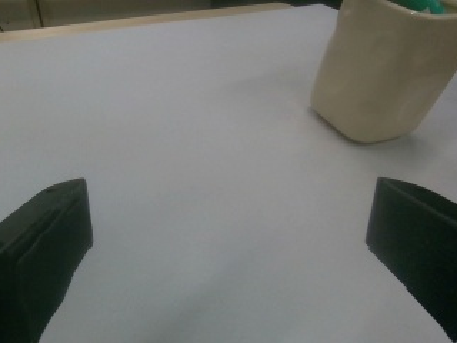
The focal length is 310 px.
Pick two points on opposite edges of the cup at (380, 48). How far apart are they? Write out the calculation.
True size: about 10.1 cm
Opposite edges: (337, 19), (441, 89)
Size in the image = sqrt((441 - 337)^2 + (89 - 19)^2) = 125 px
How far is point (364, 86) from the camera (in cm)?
23.9
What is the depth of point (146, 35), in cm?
42.3
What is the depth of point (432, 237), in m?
0.071
